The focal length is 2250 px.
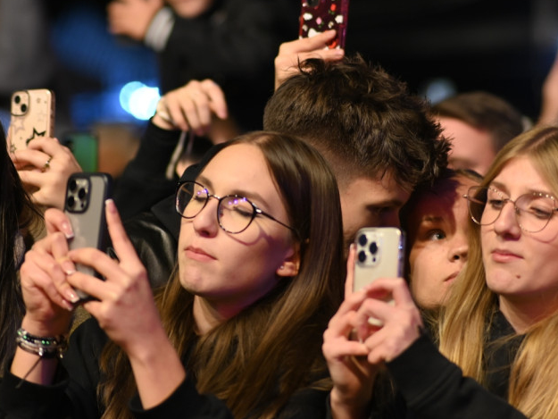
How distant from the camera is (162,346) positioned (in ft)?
13.8

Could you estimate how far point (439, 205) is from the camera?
624cm

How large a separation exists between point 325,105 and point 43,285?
6.43 ft

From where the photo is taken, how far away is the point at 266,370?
15.5 ft

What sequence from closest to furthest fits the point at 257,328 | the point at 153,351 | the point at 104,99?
the point at 153,351 < the point at 257,328 < the point at 104,99

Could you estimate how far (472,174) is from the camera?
21.9ft

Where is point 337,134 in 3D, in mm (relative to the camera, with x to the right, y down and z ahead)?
(160, -203, 6082)

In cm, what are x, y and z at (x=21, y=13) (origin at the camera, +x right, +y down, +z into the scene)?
(-125, -95, 1091)

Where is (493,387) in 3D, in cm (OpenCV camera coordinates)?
(48, 40, 503)

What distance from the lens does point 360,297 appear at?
418 centimetres

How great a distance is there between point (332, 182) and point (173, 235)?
106cm

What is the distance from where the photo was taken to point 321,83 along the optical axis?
6.19 meters

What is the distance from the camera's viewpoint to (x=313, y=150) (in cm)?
529

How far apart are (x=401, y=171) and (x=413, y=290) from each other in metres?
0.36

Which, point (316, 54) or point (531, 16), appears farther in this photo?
point (531, 16)

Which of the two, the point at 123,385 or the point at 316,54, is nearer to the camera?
the point at 123,385

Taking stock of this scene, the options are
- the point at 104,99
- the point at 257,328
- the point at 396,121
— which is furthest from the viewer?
the point at 104,99

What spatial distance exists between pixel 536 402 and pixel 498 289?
1.37 feet

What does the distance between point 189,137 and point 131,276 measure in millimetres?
2937

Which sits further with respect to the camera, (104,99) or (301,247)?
(104,99)

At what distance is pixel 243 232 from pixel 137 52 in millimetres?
16846

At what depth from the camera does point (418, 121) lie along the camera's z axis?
20.3ft

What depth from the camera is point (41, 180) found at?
234 inches
